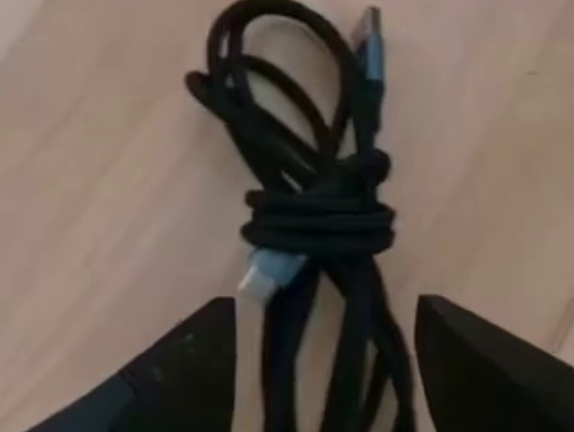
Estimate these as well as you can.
Query: how far to strafe and how far to raise or lower to aim at the knot at pixel [328, 220]
I need it in inches.
Result: right by 0.2 inches; up by 0.1 inches
Query: In the approach direction, what's the distance between the fingertips and the knot at pixel [328, 220] in inches?
Result: 2.0 inches
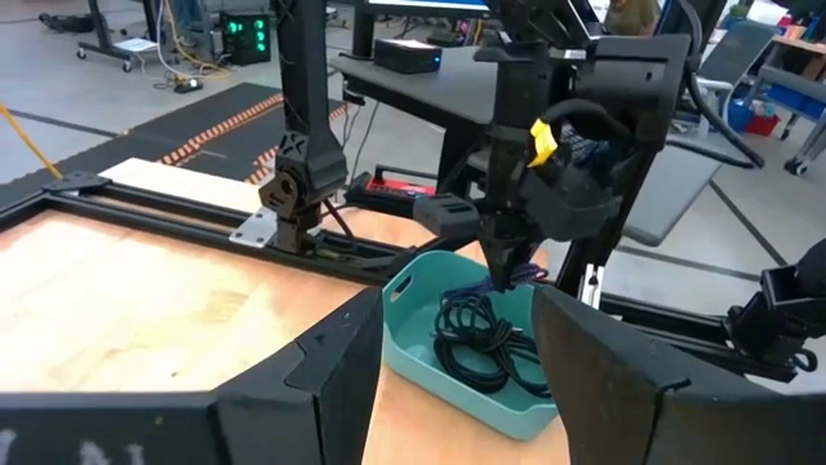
Query: In the approach direction, what's the distance between the fingertips and the teal tray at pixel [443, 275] in inches?
Result: 13.9 inches
